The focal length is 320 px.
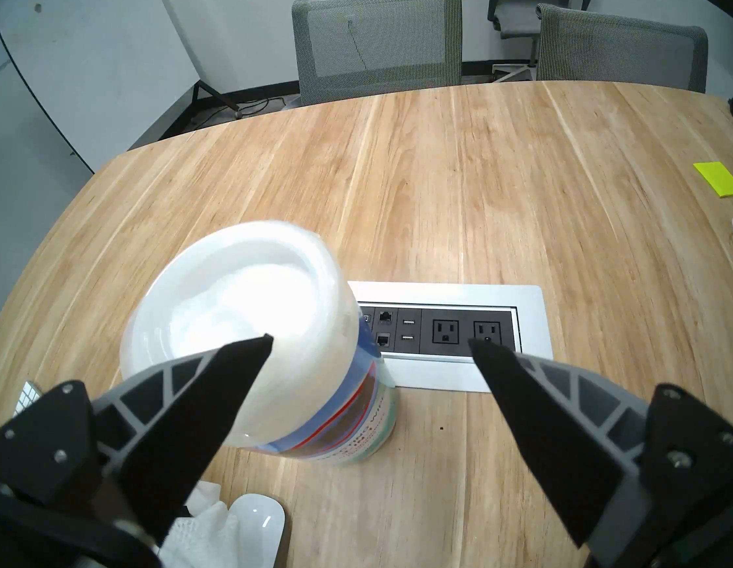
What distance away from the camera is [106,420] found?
0.061m

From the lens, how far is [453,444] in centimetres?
27.9

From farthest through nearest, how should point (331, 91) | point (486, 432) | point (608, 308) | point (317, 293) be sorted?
point (331, 91) > point (608, 308) > point (486, 432) > point (317, 293)

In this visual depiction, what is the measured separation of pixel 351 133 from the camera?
0.586 metres

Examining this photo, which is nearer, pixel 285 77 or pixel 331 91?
pixel 331 91

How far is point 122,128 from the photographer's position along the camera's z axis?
5.468 feet

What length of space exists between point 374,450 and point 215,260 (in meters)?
0.215

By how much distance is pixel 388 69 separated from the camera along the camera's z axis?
2.436ft

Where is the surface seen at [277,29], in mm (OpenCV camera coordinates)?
(-626, -1751, 1917)

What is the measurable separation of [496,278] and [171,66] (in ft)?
8.800

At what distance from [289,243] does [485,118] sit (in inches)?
21.29

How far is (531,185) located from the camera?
428 millimetres

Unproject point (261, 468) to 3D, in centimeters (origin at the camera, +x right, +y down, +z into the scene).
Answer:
(-10.1, 17.8, 29.6)

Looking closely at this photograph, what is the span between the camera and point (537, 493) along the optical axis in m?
0.243

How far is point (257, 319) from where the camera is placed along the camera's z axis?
0.133 meters

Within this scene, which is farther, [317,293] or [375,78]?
[375,78]

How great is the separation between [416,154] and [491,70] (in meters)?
2.068

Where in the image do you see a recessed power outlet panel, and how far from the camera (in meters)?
(447, 333), 0.335 meters

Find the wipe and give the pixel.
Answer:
(200, 537)

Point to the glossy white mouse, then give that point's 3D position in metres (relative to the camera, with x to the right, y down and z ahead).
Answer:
(256, 529), at (-0.095, 0.215, 0.254)
